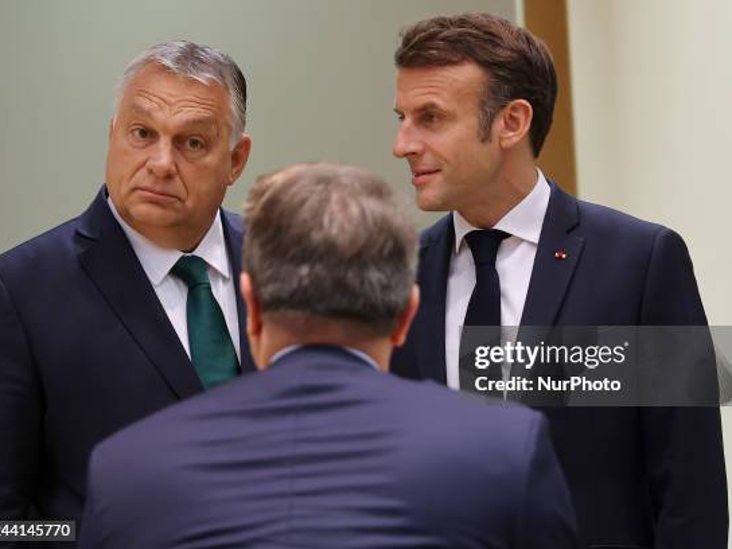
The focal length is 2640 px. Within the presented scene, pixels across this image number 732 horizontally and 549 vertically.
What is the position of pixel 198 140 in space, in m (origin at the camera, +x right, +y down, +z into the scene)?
(-0.32, -0.26, 5.05)

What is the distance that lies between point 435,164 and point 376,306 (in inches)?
85.1

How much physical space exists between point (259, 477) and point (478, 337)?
215cm

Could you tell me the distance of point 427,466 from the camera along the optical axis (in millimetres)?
2896

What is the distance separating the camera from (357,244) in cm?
306

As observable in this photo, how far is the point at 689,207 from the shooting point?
778 cm

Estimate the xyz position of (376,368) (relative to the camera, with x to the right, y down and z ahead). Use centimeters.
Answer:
(1, 11, 314)

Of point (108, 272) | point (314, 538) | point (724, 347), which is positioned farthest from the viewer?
point (724, 347)

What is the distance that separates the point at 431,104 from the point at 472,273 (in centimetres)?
35

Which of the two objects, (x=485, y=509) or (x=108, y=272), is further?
(x=108, y=272)

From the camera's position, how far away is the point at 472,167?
522 cm

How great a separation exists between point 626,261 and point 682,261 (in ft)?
0.37

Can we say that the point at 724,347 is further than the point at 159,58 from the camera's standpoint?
Yes

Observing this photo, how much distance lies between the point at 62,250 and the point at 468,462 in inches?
82.8

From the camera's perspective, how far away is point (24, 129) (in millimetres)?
8047

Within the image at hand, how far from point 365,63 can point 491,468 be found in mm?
5600

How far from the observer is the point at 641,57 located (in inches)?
330

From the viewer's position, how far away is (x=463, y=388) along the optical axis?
16.3ft

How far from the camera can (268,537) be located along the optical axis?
2.81 m

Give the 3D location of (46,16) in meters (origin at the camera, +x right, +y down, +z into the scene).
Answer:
(-0.98, -0.79, 8.14)

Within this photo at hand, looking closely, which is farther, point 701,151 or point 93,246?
point 701,151

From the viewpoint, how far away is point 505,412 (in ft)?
10.1

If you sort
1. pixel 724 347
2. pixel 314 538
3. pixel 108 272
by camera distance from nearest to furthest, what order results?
pixel 314 538
pixel 108 272
pixel 724 347
